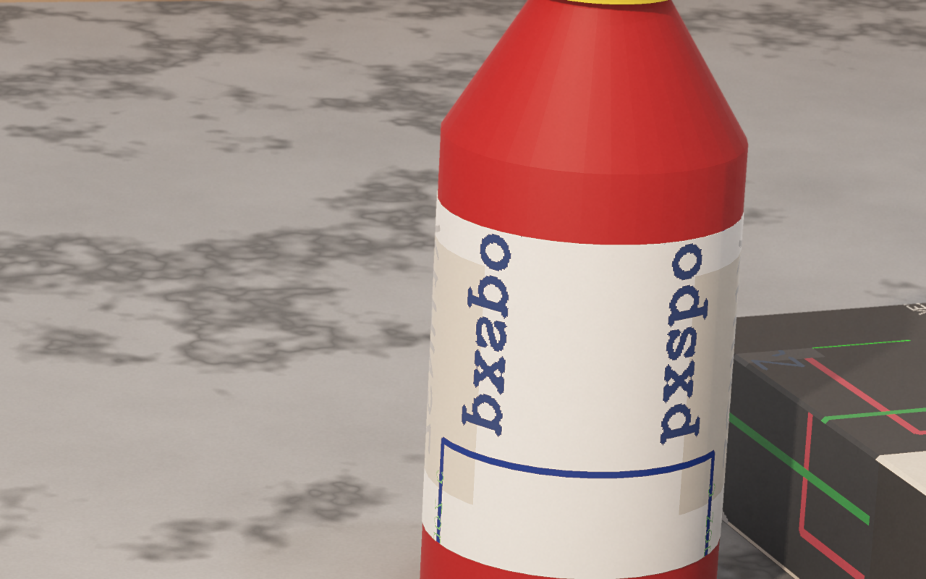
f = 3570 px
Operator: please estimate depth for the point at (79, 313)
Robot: 875 mm
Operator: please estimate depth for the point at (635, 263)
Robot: 664 mm
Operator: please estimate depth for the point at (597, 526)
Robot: 679 mm
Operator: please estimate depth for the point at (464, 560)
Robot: 690 mm
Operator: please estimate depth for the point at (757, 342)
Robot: 755 mm
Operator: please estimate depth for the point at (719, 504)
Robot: 700 mm
